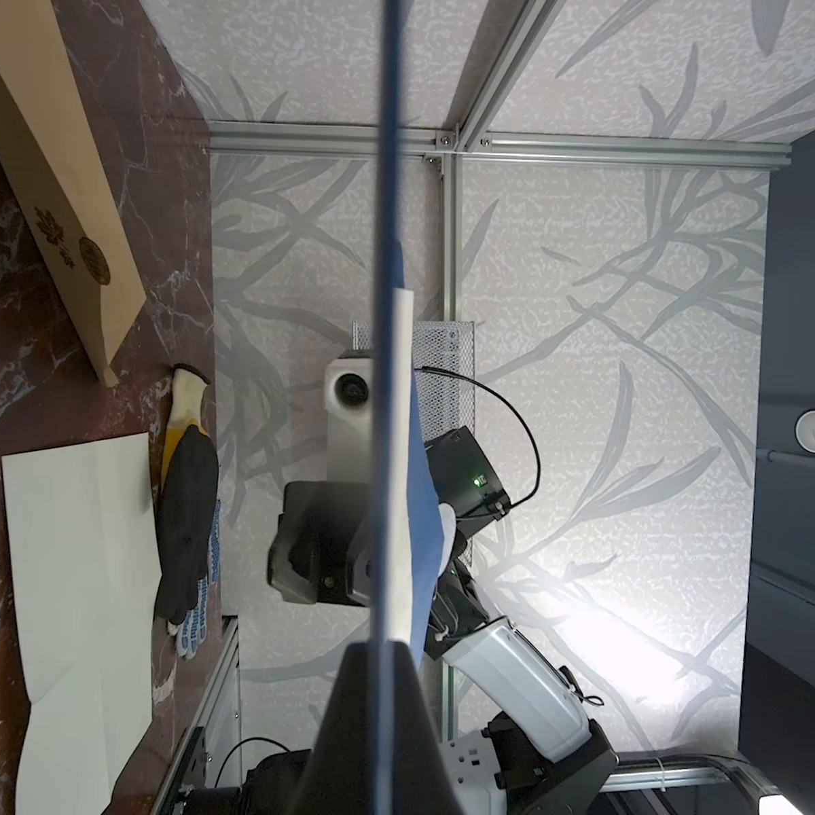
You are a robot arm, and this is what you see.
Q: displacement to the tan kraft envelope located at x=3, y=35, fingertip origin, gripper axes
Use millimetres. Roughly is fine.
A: 201 mm to the left, 144 mm up and 241 mm forward from the fingertips.
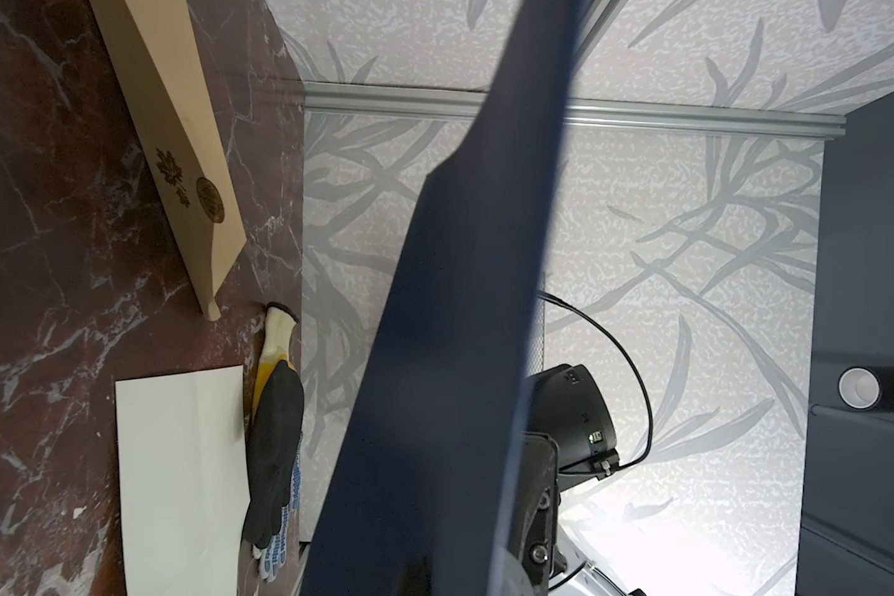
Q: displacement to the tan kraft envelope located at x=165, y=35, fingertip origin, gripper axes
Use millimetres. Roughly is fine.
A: 175 mm to the left, 129 mm up and 270 mm forward from the fingertips.
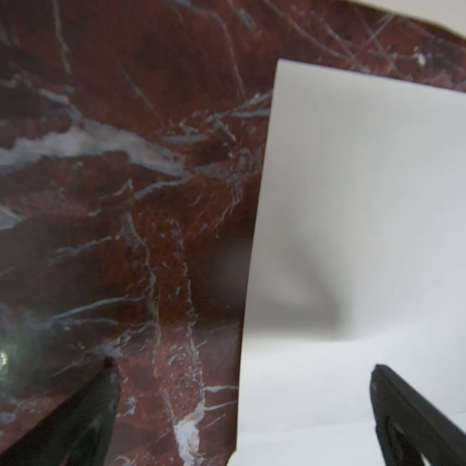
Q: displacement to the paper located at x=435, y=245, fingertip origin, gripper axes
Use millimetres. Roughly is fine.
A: 76 mm to the right, 37 mm up and 27 mm forward from the fingertips.
